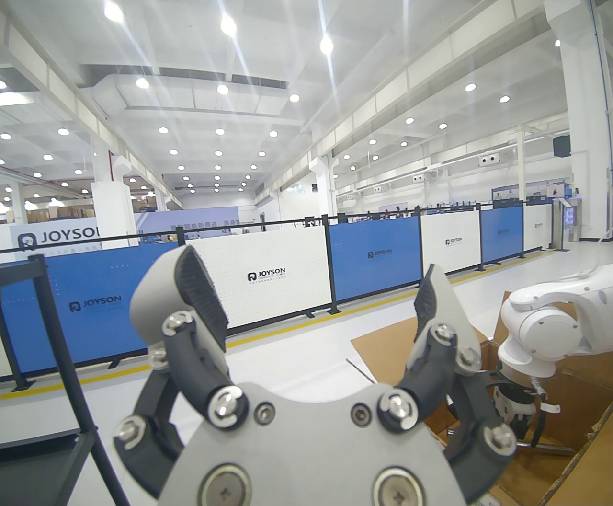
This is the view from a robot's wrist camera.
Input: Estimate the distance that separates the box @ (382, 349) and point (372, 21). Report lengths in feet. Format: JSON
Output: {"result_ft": 21.3}
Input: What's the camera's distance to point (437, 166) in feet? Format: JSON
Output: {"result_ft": 24.6}
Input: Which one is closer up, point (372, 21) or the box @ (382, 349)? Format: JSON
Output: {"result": "box @ (382, 349)"}
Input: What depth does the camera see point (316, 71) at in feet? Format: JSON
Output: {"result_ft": 17.9}
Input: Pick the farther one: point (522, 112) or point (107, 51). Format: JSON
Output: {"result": "point (522, 112)"}
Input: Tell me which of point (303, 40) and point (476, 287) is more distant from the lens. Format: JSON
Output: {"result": "point (303, 40)"}
